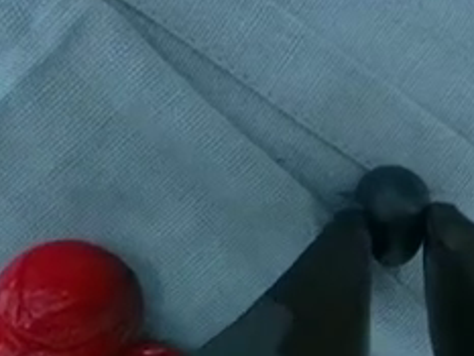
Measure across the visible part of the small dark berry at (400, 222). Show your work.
Physical span ≈ 1.5 cm
Edges: (382, 167), (412, 256)
Apparent span = √((412 − 382)² + (256 − 167)²) = 94 px
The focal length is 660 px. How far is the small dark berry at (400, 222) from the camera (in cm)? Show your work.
Distance = focal length × physical span / apparent span = 660 × 1.5 / 94 = 10.5 cm
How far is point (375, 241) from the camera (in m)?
0.11
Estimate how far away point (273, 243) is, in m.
0.11
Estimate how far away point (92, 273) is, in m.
0.10
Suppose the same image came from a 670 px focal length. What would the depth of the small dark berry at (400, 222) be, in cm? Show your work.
Distance = focal length × physical span / apparent span = 670 × 1.5 / 94 = 10.7 cm
